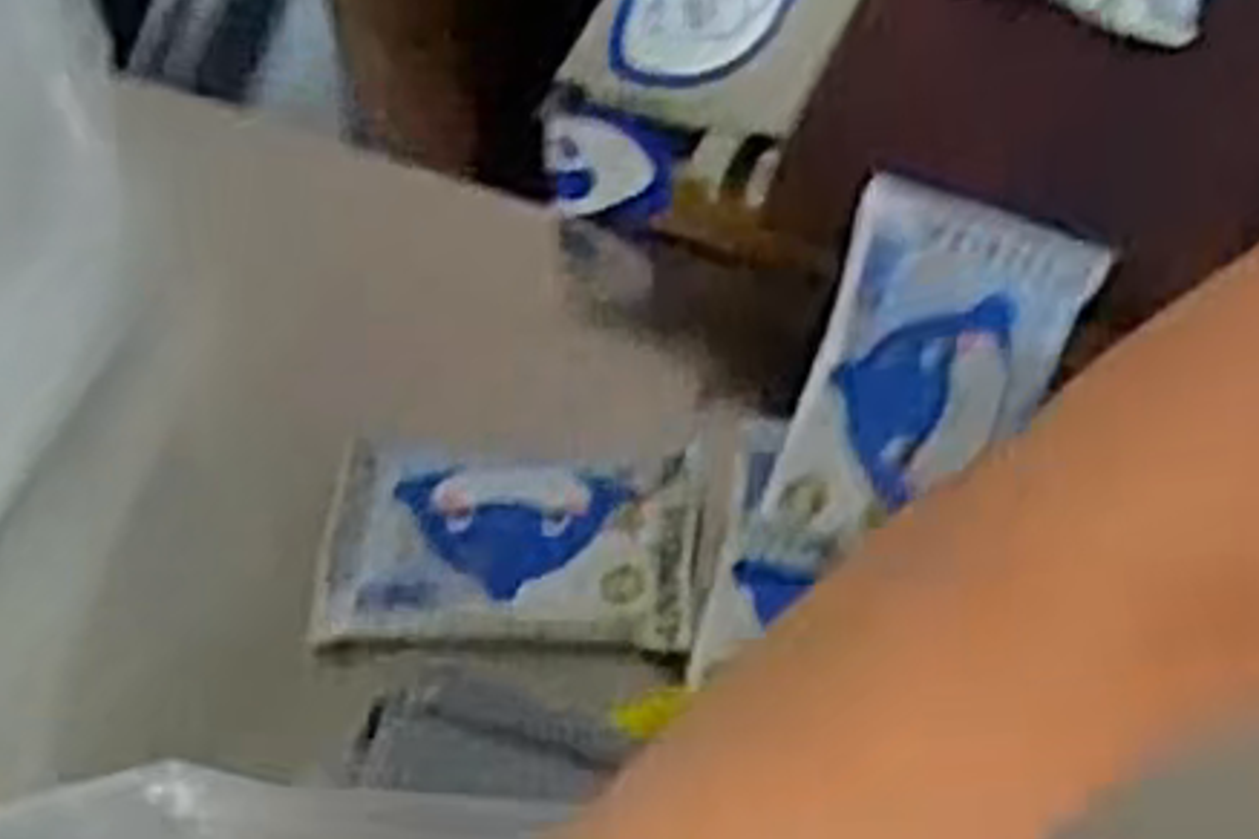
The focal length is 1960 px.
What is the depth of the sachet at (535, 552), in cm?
74.7
